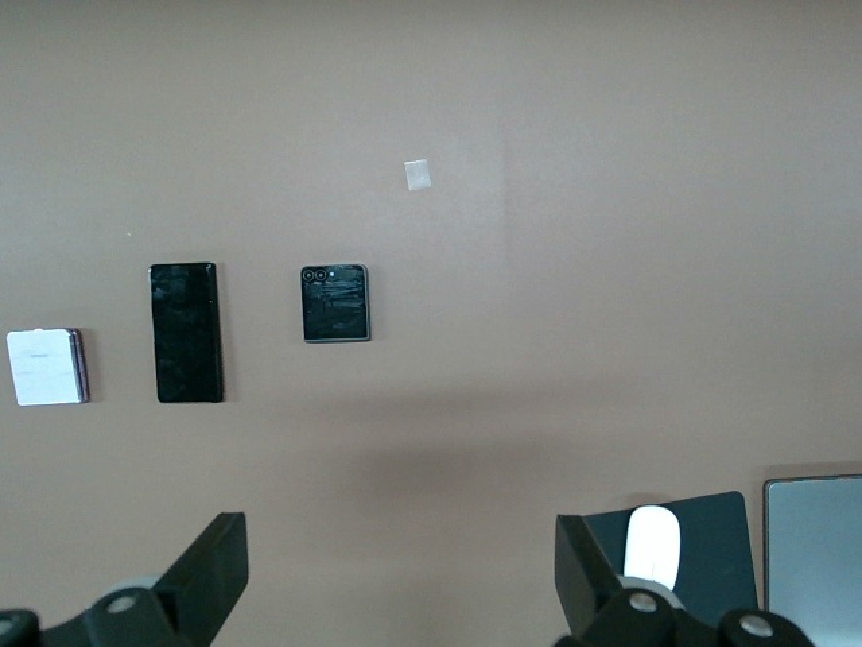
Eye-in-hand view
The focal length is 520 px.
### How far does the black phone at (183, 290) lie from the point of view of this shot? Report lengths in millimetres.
576 mm

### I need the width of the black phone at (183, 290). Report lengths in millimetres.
74 mm

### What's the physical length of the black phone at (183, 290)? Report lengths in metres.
0.156 m

